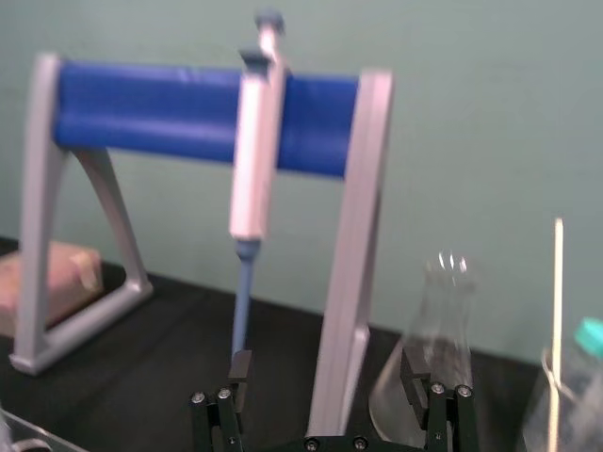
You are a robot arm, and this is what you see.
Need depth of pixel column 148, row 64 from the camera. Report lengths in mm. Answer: 712
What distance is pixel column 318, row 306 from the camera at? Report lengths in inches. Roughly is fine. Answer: 30
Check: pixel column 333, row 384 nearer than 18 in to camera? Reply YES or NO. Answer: YES
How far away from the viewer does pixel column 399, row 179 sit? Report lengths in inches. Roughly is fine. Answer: 24
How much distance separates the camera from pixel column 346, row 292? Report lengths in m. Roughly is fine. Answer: 0.25
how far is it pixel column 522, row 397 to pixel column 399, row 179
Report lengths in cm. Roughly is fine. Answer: 37
